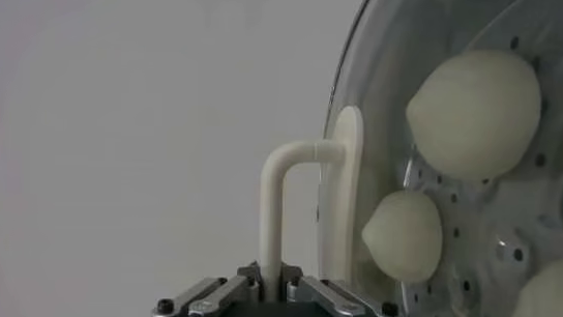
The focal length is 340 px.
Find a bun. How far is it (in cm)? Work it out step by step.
Pixel: (475, 110)
Edge pixels: (430, 73), (524, 151)
Size in pixels = √((524 - 430)² + (151 - 73)²) = 122 px
True size ≈ 6.3 cm
Depth = focal length × true size / size in pixels = 340 × 6.3 / 122 = 17.6 cm
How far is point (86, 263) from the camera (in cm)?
54.5
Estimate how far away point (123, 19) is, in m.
0.468
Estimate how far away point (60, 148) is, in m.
0.507
